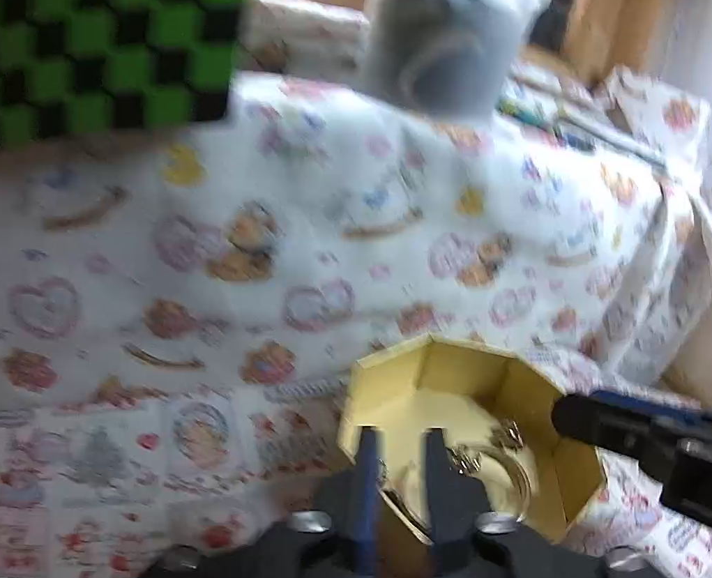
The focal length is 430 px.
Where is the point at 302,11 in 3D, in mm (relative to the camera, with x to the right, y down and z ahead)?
(-36, -170, 221)

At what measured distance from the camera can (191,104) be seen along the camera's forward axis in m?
0.117

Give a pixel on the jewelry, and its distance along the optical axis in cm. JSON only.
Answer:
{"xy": [496, 457], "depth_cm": 20.3}

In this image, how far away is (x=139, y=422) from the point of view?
0.612ft

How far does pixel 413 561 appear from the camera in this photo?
13.2cm

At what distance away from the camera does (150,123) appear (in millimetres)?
116

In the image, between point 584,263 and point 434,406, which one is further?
point 584,263

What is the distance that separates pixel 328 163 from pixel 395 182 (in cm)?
3.3

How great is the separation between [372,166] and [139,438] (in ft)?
0.541

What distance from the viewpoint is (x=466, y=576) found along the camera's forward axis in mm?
62

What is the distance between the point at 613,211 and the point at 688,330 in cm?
19.2

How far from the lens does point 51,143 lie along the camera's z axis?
0.120 meters

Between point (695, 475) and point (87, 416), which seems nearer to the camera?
point (695, 475)

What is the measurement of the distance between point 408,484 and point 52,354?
0.183m

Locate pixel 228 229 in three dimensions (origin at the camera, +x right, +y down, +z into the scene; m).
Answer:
(-0.052, -0.025, 0.169)

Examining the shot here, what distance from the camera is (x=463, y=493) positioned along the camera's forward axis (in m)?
0.085

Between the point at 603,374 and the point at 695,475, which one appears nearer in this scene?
the point at 695,475

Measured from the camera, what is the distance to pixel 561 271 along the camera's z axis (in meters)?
0.254
